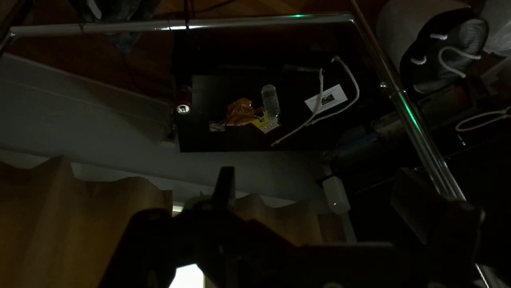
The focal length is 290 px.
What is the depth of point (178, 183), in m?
1.467
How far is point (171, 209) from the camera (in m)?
1.306
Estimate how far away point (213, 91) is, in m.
1.258
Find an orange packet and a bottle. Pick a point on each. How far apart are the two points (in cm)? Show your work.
Orange packet: at (239, 112), depth ≈ 127.7 cm
Bottle: at (270, 100), depth ≈ 124.9 cm
Difference in the image plane ≈ 14.3 cm
Depth difference = 127.7 - 124.9 = 2.8 cm
Distance = √(difference in the image plane² + depth difference²) = √(14.3² + 2.8²) = 14.6 cm
